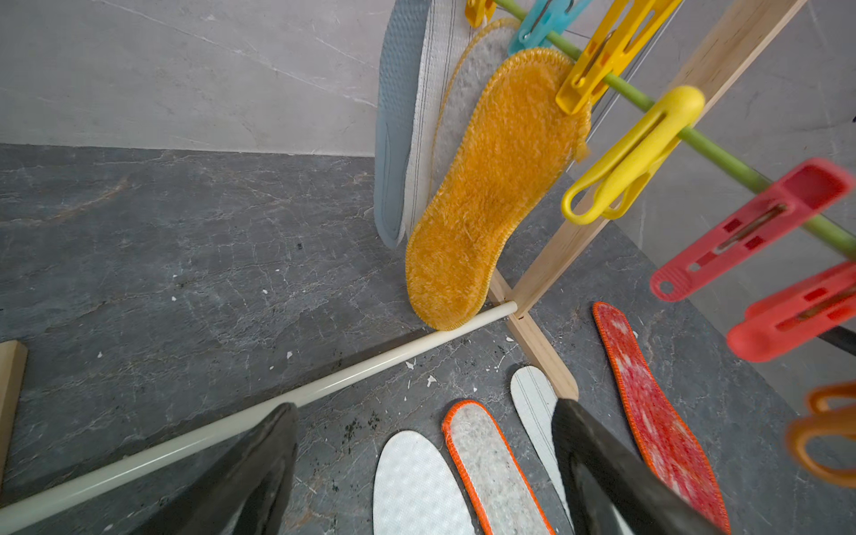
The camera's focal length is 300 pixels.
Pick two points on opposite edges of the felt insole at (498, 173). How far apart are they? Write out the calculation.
True span ≈ 22.1 cm
Edge pixels: (412, 306), (571, 62)
Apparent span = √((571 − 412)² + (306 − 62)²) = 291 px
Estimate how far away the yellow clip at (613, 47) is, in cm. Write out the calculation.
True span ≈ 1.9 cm
Edge pixels: (595, 32), (630, 61)
Apparent span = √((630 − 595)² + (61 − 32)²) = 45 px
Depth = focal length × true span / apparent span = 300 × 1.9 / 45 = 12.7 cm
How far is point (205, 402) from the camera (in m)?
0.229
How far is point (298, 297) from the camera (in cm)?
30.6
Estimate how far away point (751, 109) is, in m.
0.474
